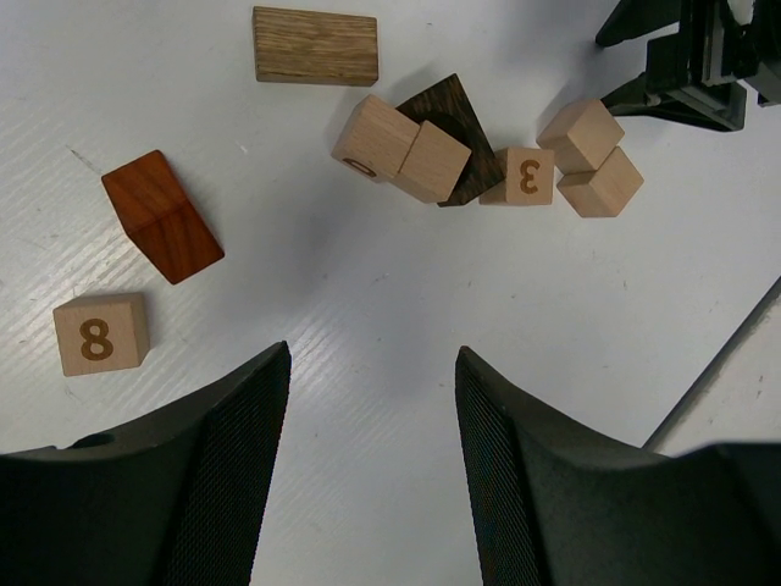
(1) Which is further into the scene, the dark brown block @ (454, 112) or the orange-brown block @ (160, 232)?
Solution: the dark brown block
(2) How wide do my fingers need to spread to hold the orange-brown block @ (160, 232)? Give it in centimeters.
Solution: 3.0 centimeters
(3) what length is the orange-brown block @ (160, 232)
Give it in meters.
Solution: 0.058 meters
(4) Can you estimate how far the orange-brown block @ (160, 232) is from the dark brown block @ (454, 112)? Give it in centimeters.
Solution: 15.0 centimeters
